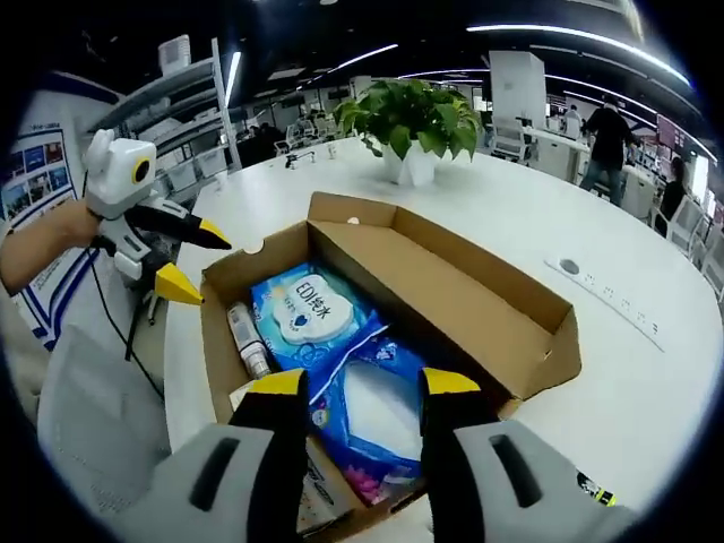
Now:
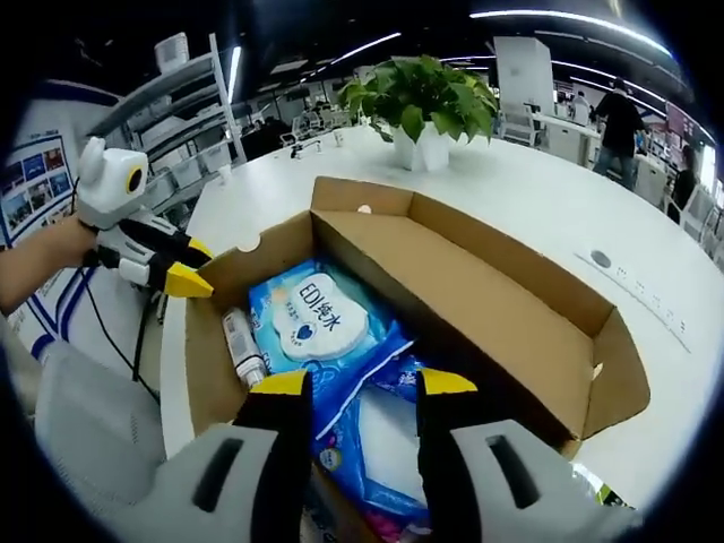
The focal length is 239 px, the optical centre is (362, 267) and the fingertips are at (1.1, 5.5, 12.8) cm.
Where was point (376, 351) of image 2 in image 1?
[358, 333]
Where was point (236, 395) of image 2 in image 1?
[240, 374]
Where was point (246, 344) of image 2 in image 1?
[249, 332]
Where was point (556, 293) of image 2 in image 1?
[517, 294]
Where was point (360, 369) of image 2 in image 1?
[345, 347]
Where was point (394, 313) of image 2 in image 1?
[373, 305]
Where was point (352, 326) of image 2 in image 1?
[340, 315]
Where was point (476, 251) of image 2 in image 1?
[450, 259]
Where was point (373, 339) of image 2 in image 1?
[357, 326]
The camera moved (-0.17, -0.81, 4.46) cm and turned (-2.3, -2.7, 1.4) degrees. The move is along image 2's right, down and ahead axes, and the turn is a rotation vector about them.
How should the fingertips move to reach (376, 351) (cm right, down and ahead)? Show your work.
Same point in image 1: (358, 333)
Lens distortion: small
With the camera's turn undone = (358, 333) rotated by (2.3, 2.7, -1.4) degrees = (371, 323)
Parallax in y = 323 - 351 = -28 px
Pixels from centre = 323 - 267 = 56 px
Depth = (focal length * move down - pixels from centre * move ahead) / parallax = (239 * (-0.81) - 56 * 4.46) / (-28) = (-193.59 - 249.76) / (-28) = -443.35 / (-28) = 15.8 cm
Right of the camera ~ 0.9 cm
Down from the camera ~ 5.8 cm
Offset = (right, down, depth) - fingertips = (0.9, 5.8, 15.8) - (1.1, 5.5, 12.8) = (-0.2, 0.3, 3.0) cm
Between the fingers? no
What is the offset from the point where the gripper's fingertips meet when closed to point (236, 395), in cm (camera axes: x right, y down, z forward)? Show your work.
Same point in image 1: (240, 374)
Lens distortion: too large to triangulate
Depth ~ 15.9 cm
Right of the camera ~ -10.6 cm
Down from the camera ~ 10.8 cm
Offset = (right, down, depth) - fingertips = (-10.6, 10.8, 15.9) - (1.1, 5.5, 12.8) = (-11.7, 5.3, 3.1) cm
Between the fingers? no
